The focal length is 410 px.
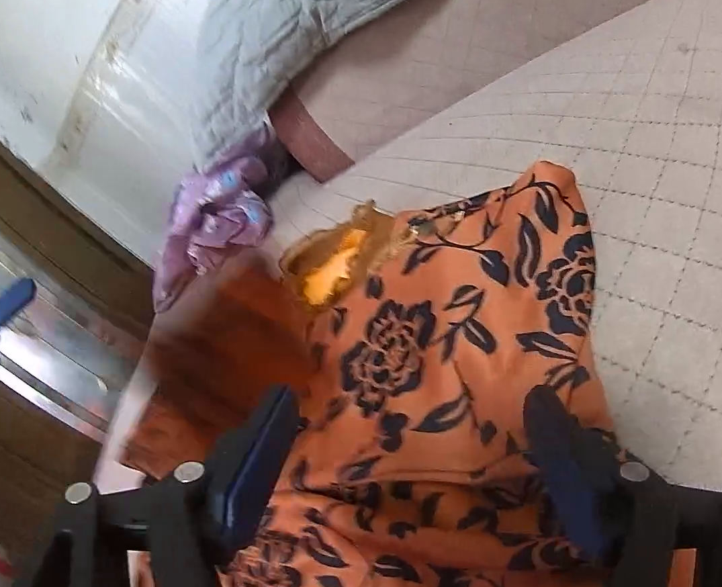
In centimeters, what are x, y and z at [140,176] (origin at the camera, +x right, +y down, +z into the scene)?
(-68.1, -34.3, 107.9)

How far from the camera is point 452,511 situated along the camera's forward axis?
167mm

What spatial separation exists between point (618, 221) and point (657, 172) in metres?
0.05

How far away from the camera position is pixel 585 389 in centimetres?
16.5

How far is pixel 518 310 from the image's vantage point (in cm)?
20.7

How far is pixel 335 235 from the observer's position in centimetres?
38.7

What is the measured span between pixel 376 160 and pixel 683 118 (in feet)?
1.21

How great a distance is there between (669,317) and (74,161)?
1481 millimetres

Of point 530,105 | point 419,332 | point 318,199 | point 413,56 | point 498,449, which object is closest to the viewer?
point 498,449

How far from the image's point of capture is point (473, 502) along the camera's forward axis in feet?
0.54

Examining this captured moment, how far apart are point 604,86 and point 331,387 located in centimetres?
33.0

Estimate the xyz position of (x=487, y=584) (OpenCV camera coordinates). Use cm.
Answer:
(4.9, 12.4, 13.5)

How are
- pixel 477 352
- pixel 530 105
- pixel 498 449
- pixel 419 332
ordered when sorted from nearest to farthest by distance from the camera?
1. pixel 498 449
2. pixel 477 352
3. pixel 419 332
4. pixel 530 105

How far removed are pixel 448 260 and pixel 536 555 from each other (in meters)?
0.18

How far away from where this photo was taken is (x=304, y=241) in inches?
16.00

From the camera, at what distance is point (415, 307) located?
25.0 centimetres

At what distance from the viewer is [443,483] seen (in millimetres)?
177

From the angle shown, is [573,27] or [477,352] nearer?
[477,352]

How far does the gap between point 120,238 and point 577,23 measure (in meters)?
1.30

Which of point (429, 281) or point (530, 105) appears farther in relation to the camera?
point (530, 105)

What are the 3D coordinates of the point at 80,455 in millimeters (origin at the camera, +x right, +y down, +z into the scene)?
(-803, 457, 894)

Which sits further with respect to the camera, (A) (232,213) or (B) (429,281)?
(A) (232,213)

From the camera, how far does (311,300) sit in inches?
14.33
